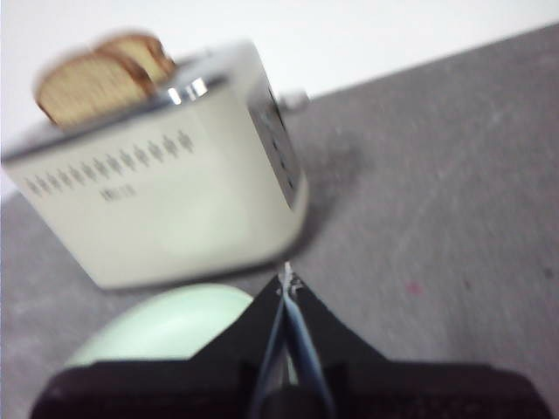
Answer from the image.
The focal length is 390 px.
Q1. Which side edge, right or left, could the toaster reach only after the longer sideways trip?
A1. Right

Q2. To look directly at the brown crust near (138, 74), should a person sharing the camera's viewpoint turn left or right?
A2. Left

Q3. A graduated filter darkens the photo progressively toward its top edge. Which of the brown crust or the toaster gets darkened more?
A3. The brown crust

